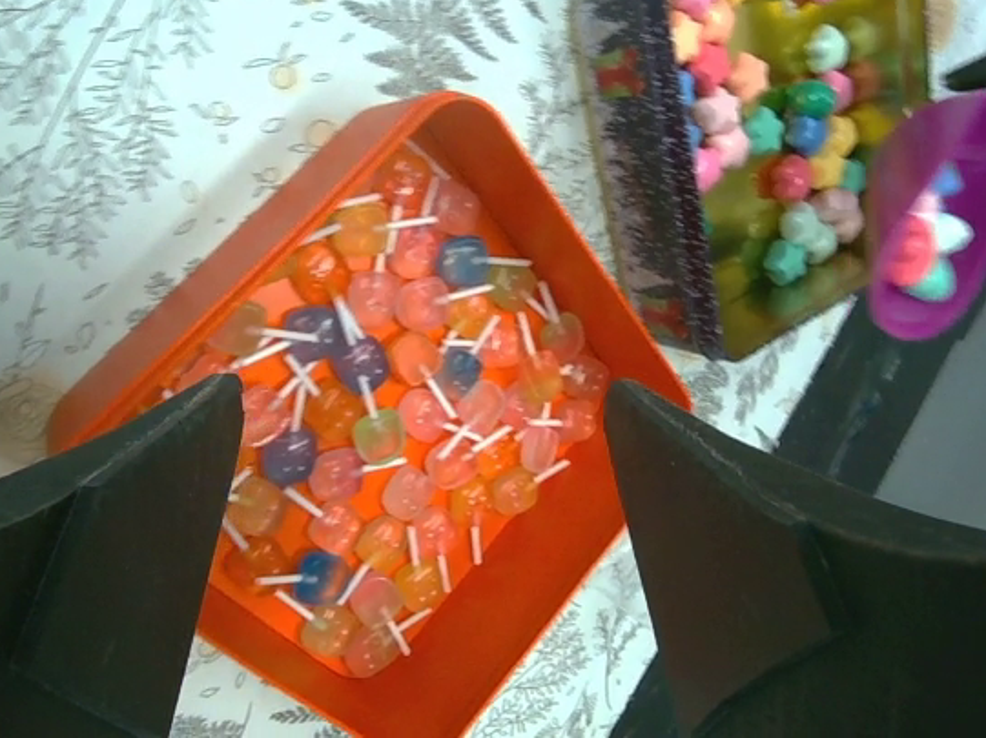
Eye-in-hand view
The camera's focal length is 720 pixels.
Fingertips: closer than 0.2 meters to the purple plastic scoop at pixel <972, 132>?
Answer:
no
